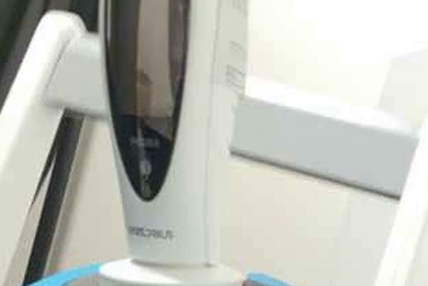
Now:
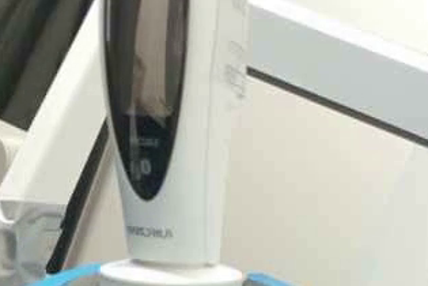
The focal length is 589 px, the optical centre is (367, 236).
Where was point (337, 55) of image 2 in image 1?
[253, 110]
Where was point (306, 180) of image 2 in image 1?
[259, 236]
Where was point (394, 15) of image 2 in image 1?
[326, 69]
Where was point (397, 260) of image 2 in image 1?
out of view
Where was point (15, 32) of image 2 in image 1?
out of view
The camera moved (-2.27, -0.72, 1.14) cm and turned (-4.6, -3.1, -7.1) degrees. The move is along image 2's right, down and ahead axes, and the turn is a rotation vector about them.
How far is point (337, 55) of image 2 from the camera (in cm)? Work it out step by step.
In image 1: (253, 110)
Lens distortion: small
With the camera's turn undone = (253, 110) rotated by (4.6, 3.1, 7.1) degrees = (303, 50)
Parallax in x = 303 - 337 = -34 px
Pixels from centre = 303 - 367 = -64 px
Depth = (focal length * move right - pixels from centre * move ahead) / parallax = (589 * (-2.27) - (-64) * 1.14) / (-34) = (-1337.03 - (-72.96)) / (-34) = -1264.07 / (-34) = 37.2 cm
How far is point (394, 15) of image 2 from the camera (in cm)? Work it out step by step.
In image 1: (326, 69)
Lens distortion: small
With the camera's turn undone = (326, 69) rotated by (4.6, 3.1, 7.1) degrees = (382, 15)
Parallax in x = 382 - 394 = -12 px
Pixels from centre = 382 - 367 = 15 px
Depth = (focal length * move right - pixels from centre * move ahead) / parallax = (589 * (-2.27) - 15 * 1.14) / (-12) = (-1337.03 - 17.1) / (-12) = -1354.13 / (-12) = 112.8 cm
